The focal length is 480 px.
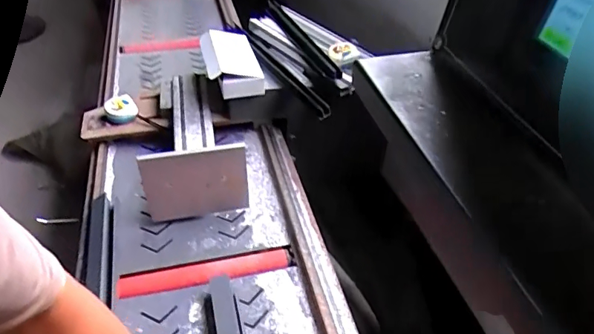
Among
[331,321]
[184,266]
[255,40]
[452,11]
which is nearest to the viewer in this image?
[452,11]

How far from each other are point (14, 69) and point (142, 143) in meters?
1.847

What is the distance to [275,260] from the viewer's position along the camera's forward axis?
84.6cm

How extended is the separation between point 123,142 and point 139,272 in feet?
1.195

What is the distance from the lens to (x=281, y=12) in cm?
144.9

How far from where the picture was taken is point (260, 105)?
1.150m

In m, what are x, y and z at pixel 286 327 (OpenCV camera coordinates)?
(-0.015, 0.248, 0.736)

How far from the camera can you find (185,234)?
35.16 inches

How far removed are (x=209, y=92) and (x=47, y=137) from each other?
4.342 feet

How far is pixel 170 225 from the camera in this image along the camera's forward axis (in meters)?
0.906

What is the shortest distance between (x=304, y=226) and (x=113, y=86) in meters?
0.792

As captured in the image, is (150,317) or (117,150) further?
(117,150)

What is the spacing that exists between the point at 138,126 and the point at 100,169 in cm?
14.4

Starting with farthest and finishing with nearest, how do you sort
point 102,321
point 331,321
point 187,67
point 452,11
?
1. point 187,67
2. point 331,321
3. point 102,321
4. point 452,11

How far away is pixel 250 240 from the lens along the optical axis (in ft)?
2.879

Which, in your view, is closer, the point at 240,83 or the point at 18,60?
the point at 240,83

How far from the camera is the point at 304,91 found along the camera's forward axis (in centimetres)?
104.3

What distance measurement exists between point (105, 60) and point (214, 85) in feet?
1.572

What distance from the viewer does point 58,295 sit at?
0.434 metres

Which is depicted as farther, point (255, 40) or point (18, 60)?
point (18, 60)

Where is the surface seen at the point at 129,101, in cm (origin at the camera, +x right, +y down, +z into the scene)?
(-39.3, -15.4, 112.0)

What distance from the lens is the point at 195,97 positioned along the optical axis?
3.666 ft

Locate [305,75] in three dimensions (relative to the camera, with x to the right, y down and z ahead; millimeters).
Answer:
(21, -225, 1169)
